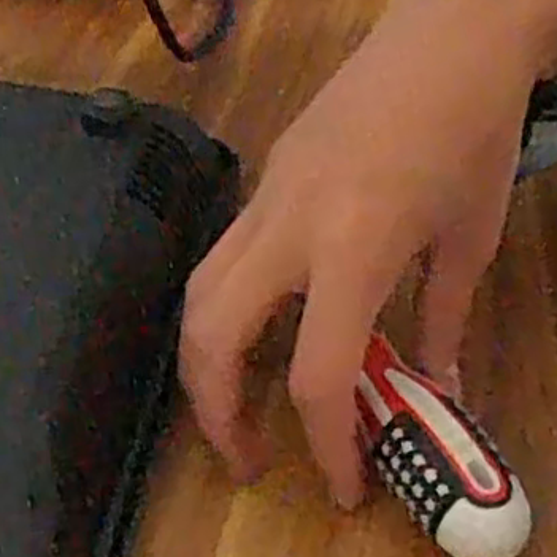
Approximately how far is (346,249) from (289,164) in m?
0.034

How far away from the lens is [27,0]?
1.823 ft

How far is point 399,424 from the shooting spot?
32.5cm

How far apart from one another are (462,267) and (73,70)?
323mm

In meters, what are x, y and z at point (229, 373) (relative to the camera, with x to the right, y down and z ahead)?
(-0.016, 0.031, 0.324)

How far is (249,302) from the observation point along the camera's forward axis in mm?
319

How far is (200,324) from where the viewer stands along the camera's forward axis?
1.059ft

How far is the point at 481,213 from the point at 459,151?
0.074 ft

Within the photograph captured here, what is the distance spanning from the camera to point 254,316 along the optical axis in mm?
320

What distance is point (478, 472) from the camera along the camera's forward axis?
30.9cm

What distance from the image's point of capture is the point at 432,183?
32.9cm

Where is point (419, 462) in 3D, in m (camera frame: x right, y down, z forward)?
(0.045, 0.058, 0.317)

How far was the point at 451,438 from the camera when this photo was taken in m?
0.317

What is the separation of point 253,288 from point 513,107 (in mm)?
109

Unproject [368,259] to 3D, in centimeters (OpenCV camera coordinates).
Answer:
(3.0, -0.6, 32.5)

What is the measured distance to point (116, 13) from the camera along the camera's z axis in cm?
56.6
